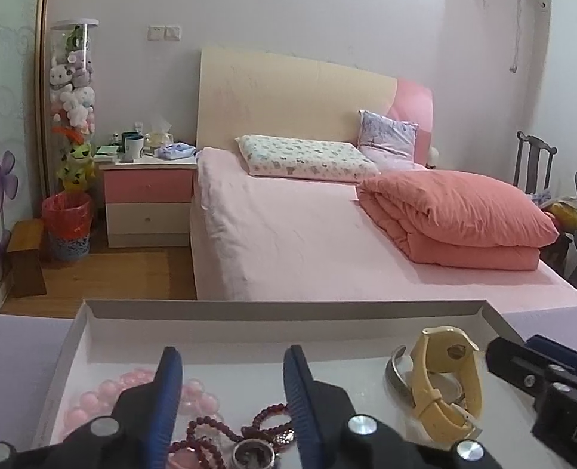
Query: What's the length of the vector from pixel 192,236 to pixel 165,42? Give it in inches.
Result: About 42.6 in
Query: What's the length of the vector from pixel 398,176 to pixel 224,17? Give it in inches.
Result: About 50.7 in
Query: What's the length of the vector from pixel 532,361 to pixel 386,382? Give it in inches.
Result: About 4.6 in
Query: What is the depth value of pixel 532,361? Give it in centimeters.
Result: About 13.3 cm
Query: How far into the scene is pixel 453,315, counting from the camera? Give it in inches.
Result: About 11.5 in
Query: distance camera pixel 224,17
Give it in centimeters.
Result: About 173.5 cm
